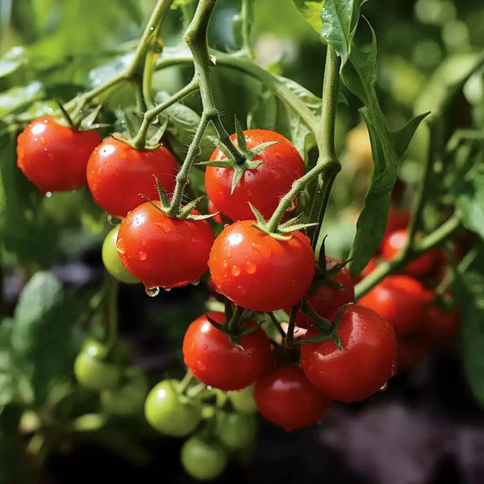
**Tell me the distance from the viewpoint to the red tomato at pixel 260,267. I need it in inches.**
11.3 inches

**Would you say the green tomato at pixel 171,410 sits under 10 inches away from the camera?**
no

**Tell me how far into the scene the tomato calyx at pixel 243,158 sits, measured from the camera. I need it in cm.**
30.0 centimeters

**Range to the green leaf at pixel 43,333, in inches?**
18.3 inches

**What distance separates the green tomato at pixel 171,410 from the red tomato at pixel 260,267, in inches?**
4.8 inches

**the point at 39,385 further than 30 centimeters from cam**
yes

